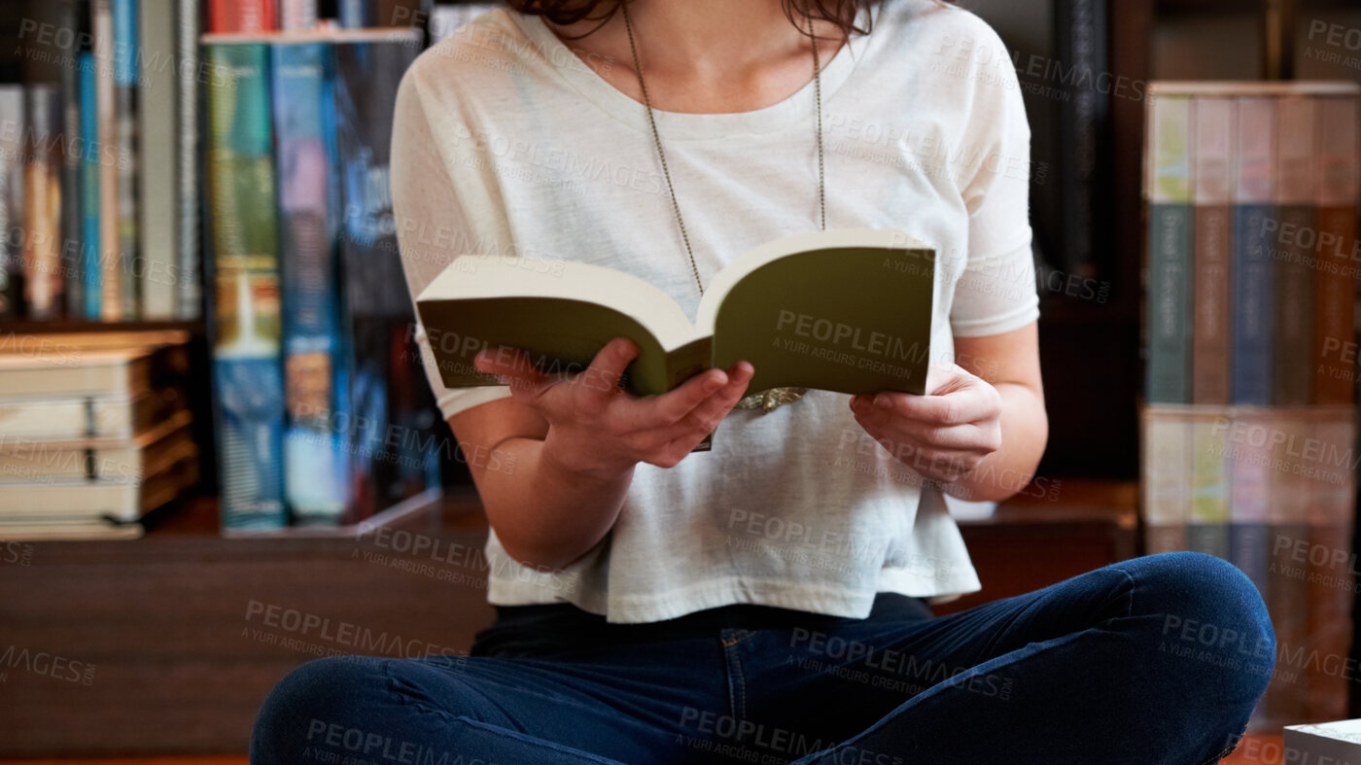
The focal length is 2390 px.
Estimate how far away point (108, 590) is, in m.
2.047
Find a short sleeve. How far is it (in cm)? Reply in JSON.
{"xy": [438, 211], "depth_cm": 152.2}
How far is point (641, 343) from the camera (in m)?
1.263
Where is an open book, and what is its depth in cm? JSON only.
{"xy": [740, 315], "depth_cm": 126.7}
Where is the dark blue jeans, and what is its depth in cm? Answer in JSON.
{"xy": [765, 756], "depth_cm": 149.2}
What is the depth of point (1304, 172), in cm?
200.3
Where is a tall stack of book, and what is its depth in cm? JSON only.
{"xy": [1256, 356], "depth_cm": 203.1}
